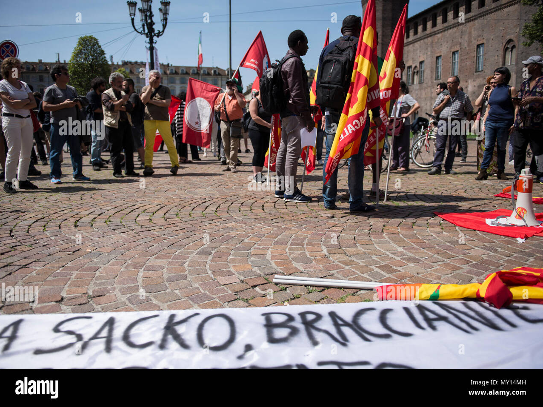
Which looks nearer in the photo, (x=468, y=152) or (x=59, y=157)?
(x=59, y=157)

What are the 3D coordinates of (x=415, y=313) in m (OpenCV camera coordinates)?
(0.91, 0.69, 2.52)

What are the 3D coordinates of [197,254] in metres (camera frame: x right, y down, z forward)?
(-0.68, 0.48, 3.70)

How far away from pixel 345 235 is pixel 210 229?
4.97 ft

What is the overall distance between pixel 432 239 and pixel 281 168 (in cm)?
276

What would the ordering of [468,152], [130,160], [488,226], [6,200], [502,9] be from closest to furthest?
[488,226] < [6,200] < [130,160] < [468,152] < [502,9]

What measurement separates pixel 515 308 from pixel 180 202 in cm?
471

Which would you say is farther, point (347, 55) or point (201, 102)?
point (201, 102)

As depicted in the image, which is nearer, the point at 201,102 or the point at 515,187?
the point at 515,187

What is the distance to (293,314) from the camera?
252 centimetres

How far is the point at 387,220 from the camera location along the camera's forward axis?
4.94 m

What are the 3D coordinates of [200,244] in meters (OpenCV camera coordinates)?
(-0.71, 0.41, 4.02)

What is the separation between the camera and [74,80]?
64.8 meters

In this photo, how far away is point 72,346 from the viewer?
218cm

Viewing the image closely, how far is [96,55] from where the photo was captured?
66.0 m

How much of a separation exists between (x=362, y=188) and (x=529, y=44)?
108 feet

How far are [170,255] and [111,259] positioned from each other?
20.3 inches

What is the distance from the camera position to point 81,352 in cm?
212

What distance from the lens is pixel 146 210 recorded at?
5586 mm

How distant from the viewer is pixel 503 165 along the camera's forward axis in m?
8.14

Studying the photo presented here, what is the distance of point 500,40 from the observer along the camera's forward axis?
38702mm

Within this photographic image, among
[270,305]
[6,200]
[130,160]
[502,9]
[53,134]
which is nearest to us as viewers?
[270,305]

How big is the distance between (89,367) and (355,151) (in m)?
3.89
